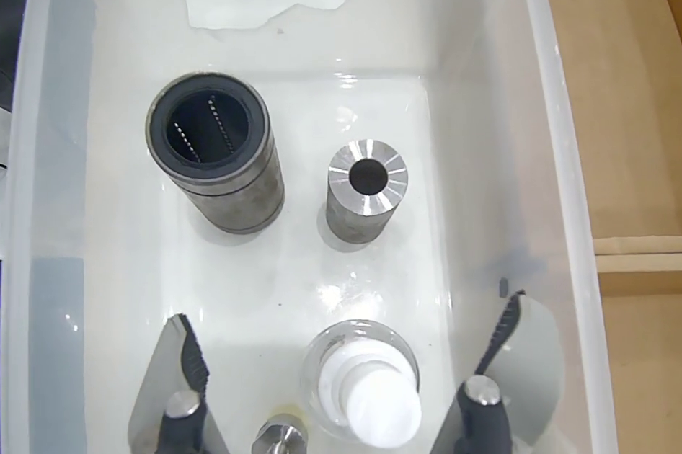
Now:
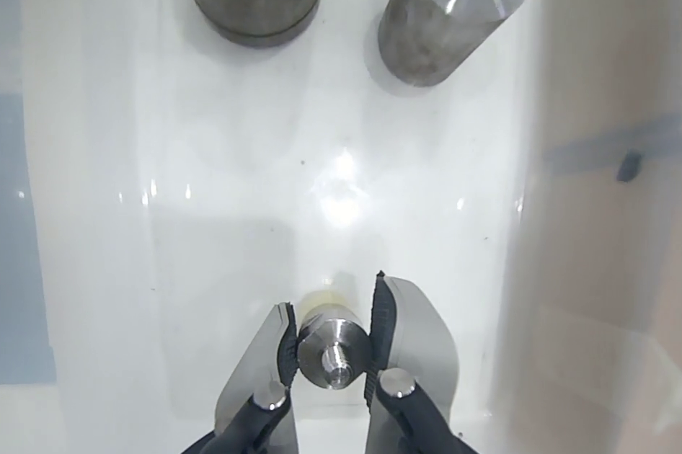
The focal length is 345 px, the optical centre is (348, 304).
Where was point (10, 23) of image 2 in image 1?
[78, 230]
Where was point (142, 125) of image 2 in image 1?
[166, 291]
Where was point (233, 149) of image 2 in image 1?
[229, 301]
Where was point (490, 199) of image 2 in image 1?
[427, 314]
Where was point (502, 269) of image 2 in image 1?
[447, 368]
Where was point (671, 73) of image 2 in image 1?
[510, 224]
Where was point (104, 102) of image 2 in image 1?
[141, 278]
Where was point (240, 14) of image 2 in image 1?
[229, 221]
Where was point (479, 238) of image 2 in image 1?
[424, 345]
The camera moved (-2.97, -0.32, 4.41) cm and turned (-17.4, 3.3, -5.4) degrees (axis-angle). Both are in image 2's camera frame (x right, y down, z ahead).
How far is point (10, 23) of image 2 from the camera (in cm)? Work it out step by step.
Match in image 1: (78, 230)
Lens distortion: too large to triangulate
Depth by eye ≈ 12.0 cm
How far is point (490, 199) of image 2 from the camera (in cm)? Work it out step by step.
Match in image 1: (427, 314)
Lens distortion: small
With the camera's turn undone = (427, 314) rotated by (17.4, -3.3, 5.4) degrees = (412, 214)
Disparity in x = 412 − 490 = -78 px
Pixels from centre = 412 − 348 = 64 px
Depth = (focal length × move right − pixels from centre × move ahead) ÷ disparity = (345 × (-2.97) − 64 × 4.41) ÷ (-78) = (-1024.65 − 282.24) ÷ (-78) = -1306.89 ÷ (-78) = 16.8 cm
